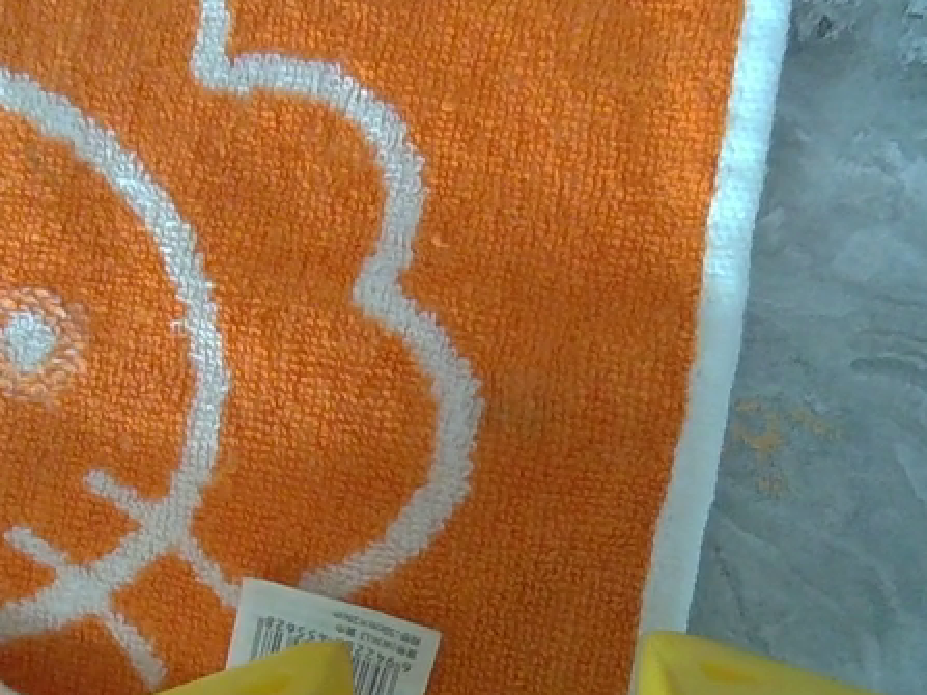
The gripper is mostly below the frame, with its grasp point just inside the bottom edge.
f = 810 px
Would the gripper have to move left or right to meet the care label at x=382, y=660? Should be left.
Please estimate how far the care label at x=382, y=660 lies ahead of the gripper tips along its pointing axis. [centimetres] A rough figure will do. Estimated 2 cm.
